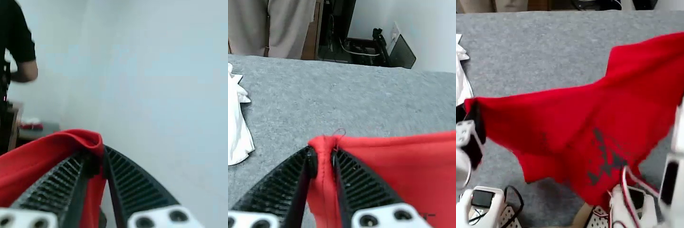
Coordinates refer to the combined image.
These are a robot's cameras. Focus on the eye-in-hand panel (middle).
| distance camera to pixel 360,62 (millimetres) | 1466 |
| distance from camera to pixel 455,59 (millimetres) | 856 |
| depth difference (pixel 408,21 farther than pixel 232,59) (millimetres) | 604 |
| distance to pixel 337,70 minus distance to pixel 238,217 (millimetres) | 491 |
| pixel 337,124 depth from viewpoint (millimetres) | 456 |
